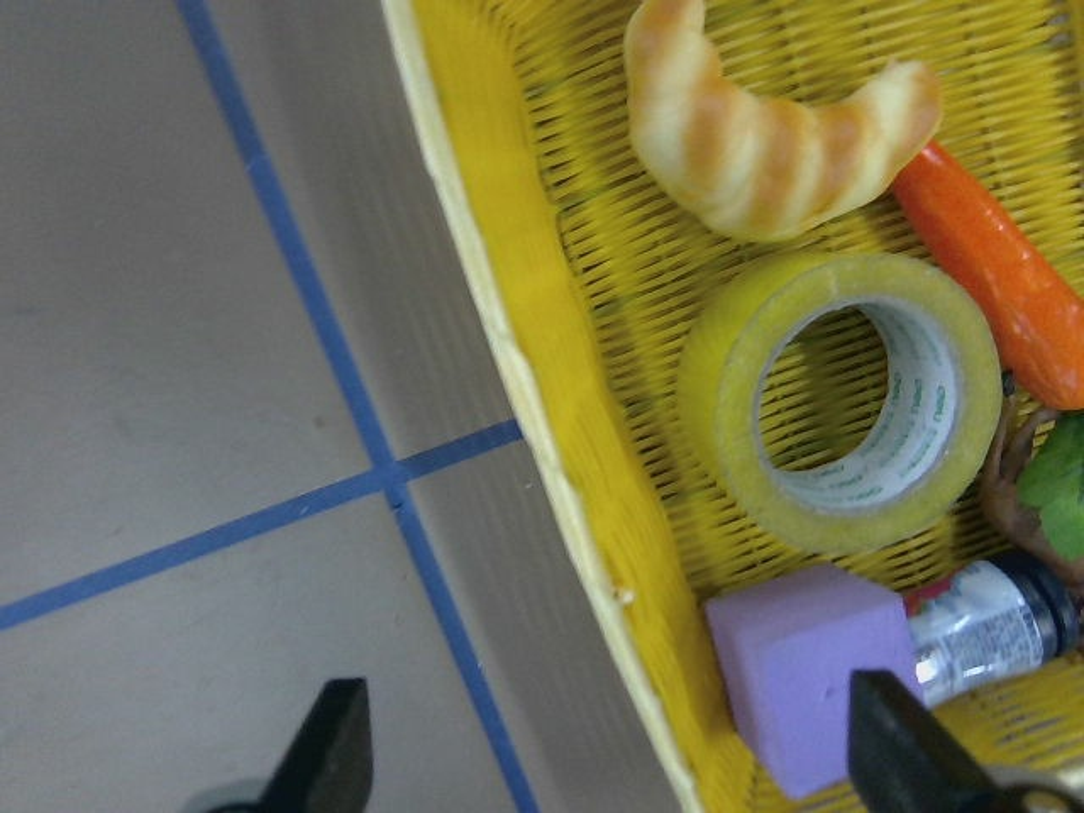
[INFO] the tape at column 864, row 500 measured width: 11.9 centimeters
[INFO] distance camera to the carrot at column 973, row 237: 30.4 centimeters
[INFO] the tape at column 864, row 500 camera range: 30.3 centimeters
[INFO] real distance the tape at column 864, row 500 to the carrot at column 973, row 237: 11.0 centimeters
